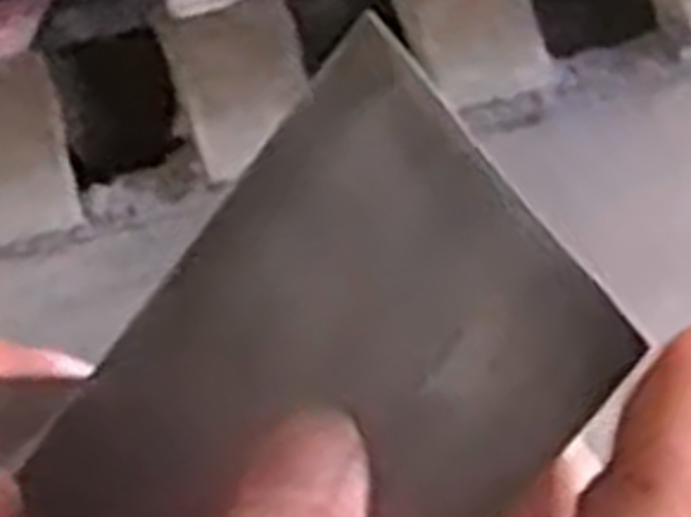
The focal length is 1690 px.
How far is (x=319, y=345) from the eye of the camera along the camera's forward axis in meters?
0.297

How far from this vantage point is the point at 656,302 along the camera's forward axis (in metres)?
1.425

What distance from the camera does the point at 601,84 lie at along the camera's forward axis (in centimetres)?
151.7

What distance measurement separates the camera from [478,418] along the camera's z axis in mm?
286

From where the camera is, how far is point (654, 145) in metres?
1.480

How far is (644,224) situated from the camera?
1445 millimetres

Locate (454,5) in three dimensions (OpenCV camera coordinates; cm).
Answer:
(9.7, -22.6, 153.1)

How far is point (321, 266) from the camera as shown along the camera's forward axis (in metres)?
0.297

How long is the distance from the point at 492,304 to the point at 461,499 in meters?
0.034

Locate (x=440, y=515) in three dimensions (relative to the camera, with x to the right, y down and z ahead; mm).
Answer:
(16, 44, 289)

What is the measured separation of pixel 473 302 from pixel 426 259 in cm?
1.1

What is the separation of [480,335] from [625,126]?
1.230 meters

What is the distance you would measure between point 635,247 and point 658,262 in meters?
0.023

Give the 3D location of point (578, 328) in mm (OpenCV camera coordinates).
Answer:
(38, 11, 279)

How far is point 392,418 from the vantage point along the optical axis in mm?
292

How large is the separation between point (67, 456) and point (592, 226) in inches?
45.44

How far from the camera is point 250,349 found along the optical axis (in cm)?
30.2
